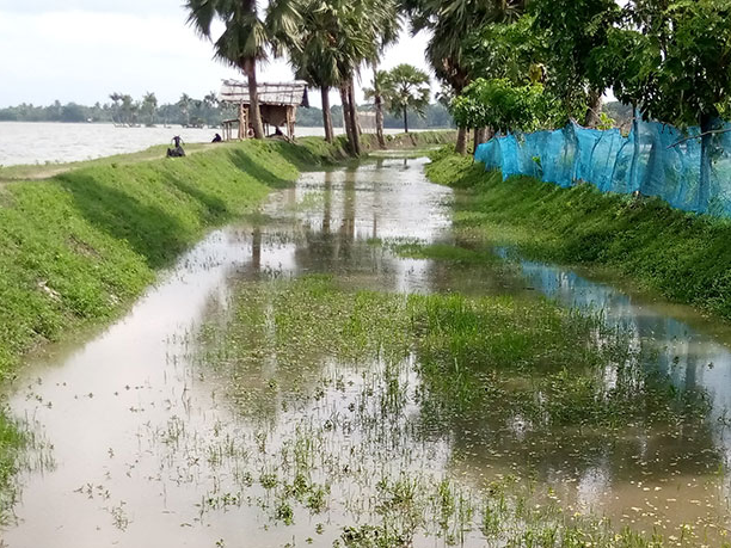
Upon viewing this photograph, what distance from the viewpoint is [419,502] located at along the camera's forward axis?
5.97 metres

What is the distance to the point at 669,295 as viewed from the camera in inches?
504

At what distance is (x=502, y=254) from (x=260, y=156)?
2223cm

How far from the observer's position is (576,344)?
9.96 metres

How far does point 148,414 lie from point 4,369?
6.17 feet

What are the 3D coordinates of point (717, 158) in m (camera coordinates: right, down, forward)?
(5.35, -1.76, 14.62)

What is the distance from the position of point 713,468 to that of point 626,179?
12876mm

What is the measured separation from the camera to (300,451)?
6.86 meters

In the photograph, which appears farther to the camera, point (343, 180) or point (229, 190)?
point (343, 180)

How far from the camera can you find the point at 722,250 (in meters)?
13.1

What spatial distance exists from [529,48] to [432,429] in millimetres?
16290

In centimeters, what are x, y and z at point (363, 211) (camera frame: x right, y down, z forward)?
(-2, -161, 2573)

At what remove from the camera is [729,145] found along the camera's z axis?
559 inches

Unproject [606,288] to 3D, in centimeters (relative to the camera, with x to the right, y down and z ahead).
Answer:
(341, 20, 1362)

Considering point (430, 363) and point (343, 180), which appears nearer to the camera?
point (430, 363)

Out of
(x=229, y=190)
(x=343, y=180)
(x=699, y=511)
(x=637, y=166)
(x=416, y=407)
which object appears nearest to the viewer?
(x=699, y=511)

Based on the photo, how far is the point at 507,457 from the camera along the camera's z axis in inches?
265

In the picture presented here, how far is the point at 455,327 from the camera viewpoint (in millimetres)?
10659

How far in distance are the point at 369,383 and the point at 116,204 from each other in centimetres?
1056

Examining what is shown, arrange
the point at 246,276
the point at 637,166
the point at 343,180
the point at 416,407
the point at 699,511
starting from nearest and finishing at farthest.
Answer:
the point at 699,511
the point at 416,407
the point at 246,276
the point at 637,166
the point at 343,180

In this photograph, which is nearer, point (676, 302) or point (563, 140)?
point (676, 302)

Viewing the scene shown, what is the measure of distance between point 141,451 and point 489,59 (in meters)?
25.1

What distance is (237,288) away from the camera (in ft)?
45.7
